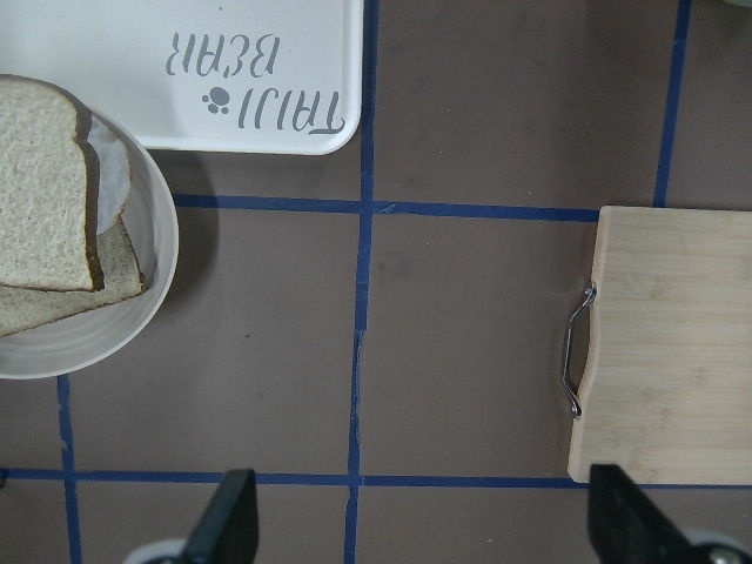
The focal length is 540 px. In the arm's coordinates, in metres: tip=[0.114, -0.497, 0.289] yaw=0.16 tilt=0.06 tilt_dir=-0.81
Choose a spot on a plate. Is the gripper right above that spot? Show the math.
Plate: at (66, 346)
Going straight down, the gripper lands at: (382, 302)
Gap right in the image ≈ -0.250 m
Gap up in the image ≈ -0.026 m
Image right, in the arm's axes = (cos(yaw), sin(yaw)) = (cos(0.16), sin(0.16)) = (0.987, 0.159)
Image up, in the arm's axes = (-sin(yaw), cos(yaw)) = (-0.159, 0.987)
Move = gap right × image right + gap up × image up = -0.250 × (0.987, 0.159) + (-0.026) × (-0.159, 0.987) = (-0.243, -0.065) m
New position = tip + move = (0.114, -0.497) + (-0.243, -0.065) = (-0.129, -0.562) m
Length of the move = √((-0.243)² + (-0.065)²) = 0.252 m
Lined up (within 0.02 m)? 0.252 ≥ 0.02, so no
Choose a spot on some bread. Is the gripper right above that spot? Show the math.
Bread: at (48, 159)
Going straight down, the gripper lands at: (382, 302)
Gap right in the image ≈ -0.199 m
Gap up in the image ≈ 0.110 m
Image right, in the arm's axes = (cos(yaw), sin(yaw)) = (cos(0.16), sin(0.16)) = (0.987, 0.159)
Image up, in the arm's axes = (-sin(yaw), cos(yaw)) = (-0.159, 0.987)
Move = gap right × image right + gap up × image up = -0.199 × (0.987, 0.159) + 0.110 × (-0.159, 0.987) = (-0.214, 0.077) m
New position = tip + move = (0.114, -0.497) + (-0.214, 0.077) = (-0.100, -0.420) m
Length of the move = √((-0.214)² + 0.077²) = 0.227 m
Lined up (within 0.02 m)? 0.227 ≥ 0.02, so no
